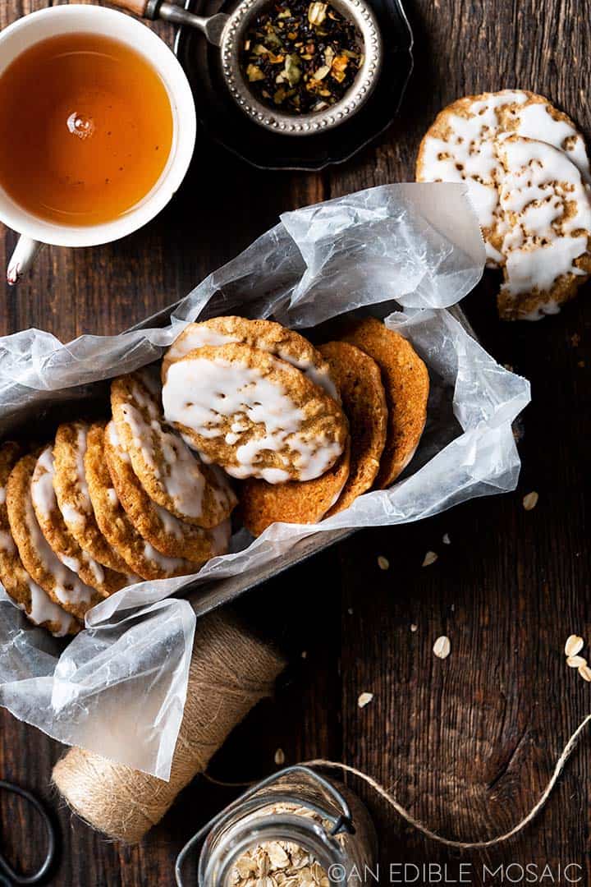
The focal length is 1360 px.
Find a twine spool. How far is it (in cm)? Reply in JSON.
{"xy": [199, 733], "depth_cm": 57.4}
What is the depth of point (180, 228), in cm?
59.1
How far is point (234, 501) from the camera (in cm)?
56.5
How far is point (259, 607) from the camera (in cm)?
60.0
